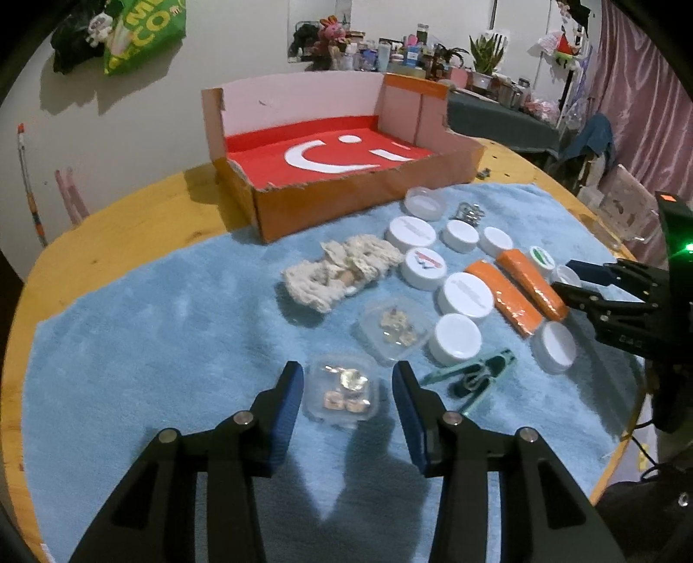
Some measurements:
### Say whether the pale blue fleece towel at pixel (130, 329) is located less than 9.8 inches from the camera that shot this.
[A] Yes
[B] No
[A]

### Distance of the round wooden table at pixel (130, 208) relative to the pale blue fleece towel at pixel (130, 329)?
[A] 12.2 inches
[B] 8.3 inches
[B]

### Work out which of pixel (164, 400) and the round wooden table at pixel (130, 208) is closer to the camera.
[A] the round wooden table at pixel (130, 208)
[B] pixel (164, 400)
[B]

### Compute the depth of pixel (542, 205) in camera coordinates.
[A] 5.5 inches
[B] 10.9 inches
[B]

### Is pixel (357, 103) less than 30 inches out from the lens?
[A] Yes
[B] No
[A]

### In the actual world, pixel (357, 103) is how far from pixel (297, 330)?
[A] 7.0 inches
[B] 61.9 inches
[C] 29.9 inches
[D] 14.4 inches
[D]

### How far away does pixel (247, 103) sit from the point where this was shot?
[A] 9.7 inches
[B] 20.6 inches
[A]

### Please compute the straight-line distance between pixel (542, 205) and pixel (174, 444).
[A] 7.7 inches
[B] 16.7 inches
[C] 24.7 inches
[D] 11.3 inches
[B]

